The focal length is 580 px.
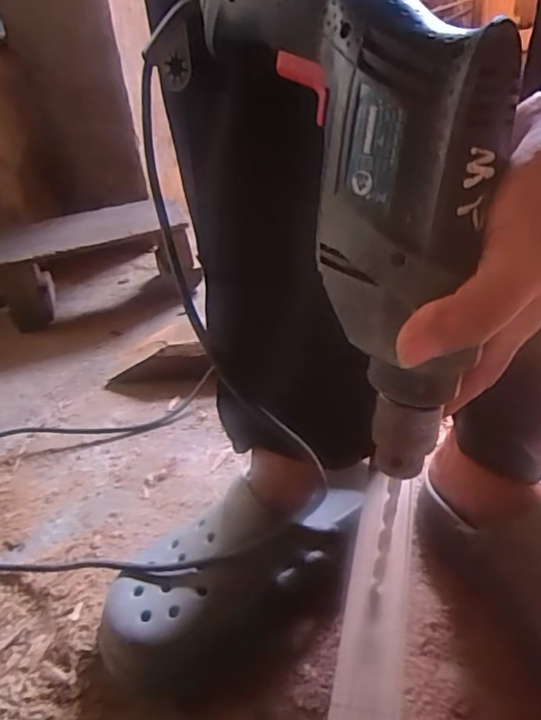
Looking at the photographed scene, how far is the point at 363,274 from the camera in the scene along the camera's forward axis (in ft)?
0.804

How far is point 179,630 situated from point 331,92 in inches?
15.21

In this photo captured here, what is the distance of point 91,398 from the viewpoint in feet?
2.595

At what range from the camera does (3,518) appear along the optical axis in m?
0.628

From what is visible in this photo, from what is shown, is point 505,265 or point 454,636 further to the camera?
point 454,636

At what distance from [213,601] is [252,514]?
0.071 m

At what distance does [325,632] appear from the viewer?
1.579ft

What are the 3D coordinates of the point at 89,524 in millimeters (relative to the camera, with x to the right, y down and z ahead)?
(-182, 162, 607)

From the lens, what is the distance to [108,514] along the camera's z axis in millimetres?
614

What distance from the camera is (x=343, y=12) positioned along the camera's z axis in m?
0.230

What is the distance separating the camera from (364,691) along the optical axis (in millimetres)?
302

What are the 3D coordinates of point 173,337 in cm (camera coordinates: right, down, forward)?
(-13.4, -3.4, 80.7)

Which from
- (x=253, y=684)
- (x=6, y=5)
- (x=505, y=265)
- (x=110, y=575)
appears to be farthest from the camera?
(x=6, y=5)

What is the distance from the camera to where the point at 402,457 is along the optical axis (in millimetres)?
290

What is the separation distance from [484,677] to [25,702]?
342 mm

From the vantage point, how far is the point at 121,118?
106.8cm

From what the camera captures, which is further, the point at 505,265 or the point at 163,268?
the point at 163,268

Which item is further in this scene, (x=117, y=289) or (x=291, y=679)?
(x=117, y=289)

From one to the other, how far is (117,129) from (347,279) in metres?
1.026

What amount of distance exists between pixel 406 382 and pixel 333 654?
29.8 centimetres

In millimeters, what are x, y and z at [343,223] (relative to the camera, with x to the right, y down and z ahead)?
(32, -60, 246)

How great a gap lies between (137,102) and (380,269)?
99.3cm

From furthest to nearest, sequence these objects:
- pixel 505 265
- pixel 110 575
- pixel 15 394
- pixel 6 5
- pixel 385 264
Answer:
pixel 6 5, pixel 15 394, pixel 110 575, pixel 385 264, pixel 505 265
